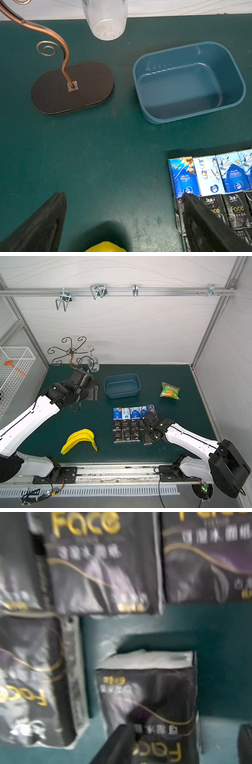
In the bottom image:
<question>Is the lone black packet located at (152, 695) less than 4.5 centimetres away from where the picture was taken?</question>
<answer>no</answer>
<question>Is the surface at (140, 651) less than 20 centimetres away from where the picture was taken?</question>
<answer>yes</answer>
<question>Is the surface at (176, 661) less than 16 centimetres away from where the picture was taken?</question>
<answer>yes</answer>
<question>Is the surface at (225, 580) less than 10 centimetres away from where the picture was taken?</question>
<answer>yes</answer>
<question>Is the surface at (150, 663) less than 18 centimetres away from where the picture was taken?</question>
<answer>yes</answer>
<question>Is the surface at (104, 678) less than 5 centimetres away from where the picture was taken?</question>
<answer>no</answer>
<question>How far do you reckon the surface at (104, 678) is from the lone black packet located at (152, 695)? No need to be exact. Say it as you would aloud.</question>
<answer>two centimetres</answer>
